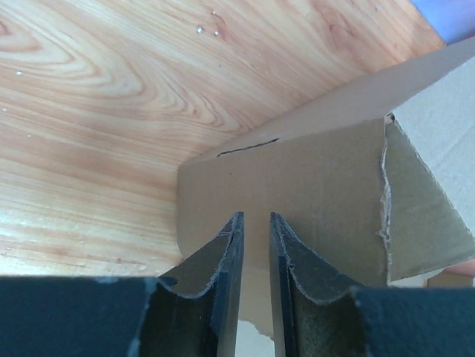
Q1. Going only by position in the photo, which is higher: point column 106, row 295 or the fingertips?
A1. the fingertips

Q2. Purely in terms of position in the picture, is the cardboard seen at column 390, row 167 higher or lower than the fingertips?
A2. higher

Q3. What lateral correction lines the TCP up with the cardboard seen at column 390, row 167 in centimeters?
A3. right: 4.8

